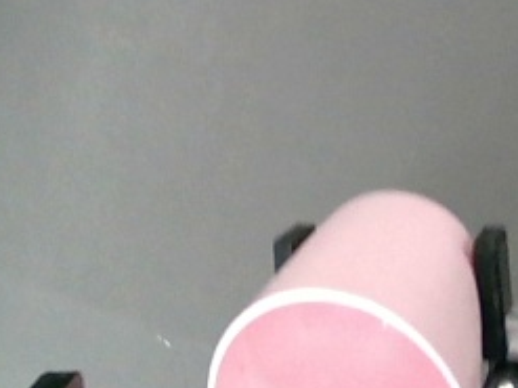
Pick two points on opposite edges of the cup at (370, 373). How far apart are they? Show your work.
Real size: about 7.1 cm
Opposite edges: (208, 373), (483, 373)
Apparent size = 483 - 208 = 275 px
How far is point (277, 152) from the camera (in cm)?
66.2
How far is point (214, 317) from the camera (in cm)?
74.8
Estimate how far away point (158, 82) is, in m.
0.638
